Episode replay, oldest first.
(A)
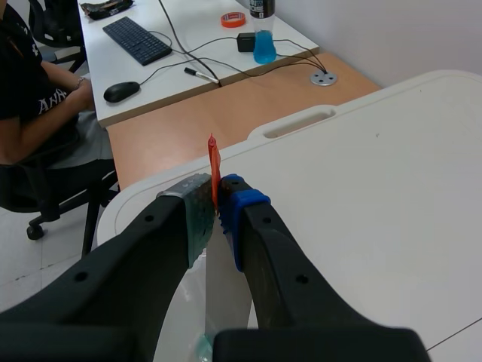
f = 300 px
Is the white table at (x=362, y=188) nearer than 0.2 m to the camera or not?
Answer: Nope
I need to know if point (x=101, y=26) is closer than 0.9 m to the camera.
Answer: Nope
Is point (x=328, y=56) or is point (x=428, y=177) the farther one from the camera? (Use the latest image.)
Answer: Point (x=328, y=56)
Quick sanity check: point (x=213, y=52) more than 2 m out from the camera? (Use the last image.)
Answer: Nope
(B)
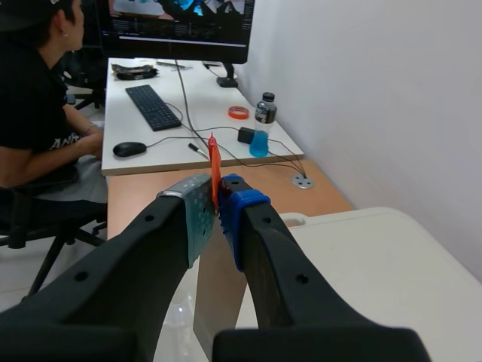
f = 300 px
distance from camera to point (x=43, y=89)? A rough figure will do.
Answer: 0.81 m
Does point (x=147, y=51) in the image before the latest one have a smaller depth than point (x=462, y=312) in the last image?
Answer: Nope
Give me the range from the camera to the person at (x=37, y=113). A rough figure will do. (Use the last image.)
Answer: 0.81 m
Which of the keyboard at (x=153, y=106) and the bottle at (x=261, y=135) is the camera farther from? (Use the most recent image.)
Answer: The keyboard
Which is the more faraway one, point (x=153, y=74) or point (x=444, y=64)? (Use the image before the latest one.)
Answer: Point (x=153, y=74)
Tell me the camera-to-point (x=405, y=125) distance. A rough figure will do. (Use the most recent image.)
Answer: 0.70 m
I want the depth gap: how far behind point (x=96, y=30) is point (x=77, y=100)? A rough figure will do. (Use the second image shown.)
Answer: 0.47 m
